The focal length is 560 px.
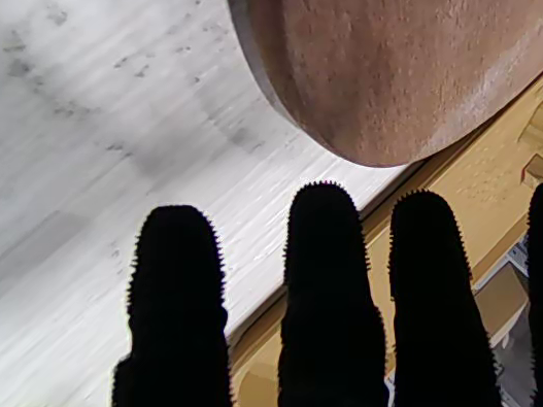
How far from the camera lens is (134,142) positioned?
124mm

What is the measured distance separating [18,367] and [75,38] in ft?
0.283

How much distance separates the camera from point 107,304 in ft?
0.503

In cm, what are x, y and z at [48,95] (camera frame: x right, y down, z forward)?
(-3.8, -1.9, 10.5)

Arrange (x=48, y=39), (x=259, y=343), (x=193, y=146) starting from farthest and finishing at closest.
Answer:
1. (x=259, y=343)
2. (x=193, y=146)
3. (x=48, y=39)

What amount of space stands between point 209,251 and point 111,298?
58 mm

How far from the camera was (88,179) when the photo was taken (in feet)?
0.402

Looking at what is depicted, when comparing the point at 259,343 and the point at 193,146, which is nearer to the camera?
the point at 193,146

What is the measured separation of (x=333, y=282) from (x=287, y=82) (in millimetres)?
46

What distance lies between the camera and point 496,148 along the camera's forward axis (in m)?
0.276

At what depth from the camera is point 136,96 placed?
11.7 cm

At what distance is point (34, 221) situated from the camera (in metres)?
0.121

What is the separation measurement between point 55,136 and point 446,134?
133 mm

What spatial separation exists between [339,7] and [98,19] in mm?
46

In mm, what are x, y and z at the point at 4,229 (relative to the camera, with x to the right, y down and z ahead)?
(-51, 5, 118)

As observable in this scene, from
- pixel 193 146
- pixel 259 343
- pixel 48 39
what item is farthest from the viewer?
pixel 259 343

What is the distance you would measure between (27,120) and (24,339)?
0.061 meters

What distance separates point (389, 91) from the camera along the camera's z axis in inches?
5.87

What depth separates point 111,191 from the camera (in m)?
0.129

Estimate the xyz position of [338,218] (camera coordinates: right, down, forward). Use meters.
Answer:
(0.014, 0.003, 0.113)

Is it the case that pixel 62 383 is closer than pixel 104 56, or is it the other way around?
pixel 104 56

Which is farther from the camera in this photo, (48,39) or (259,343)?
(259,343)

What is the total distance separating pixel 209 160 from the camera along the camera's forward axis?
0.143 metres
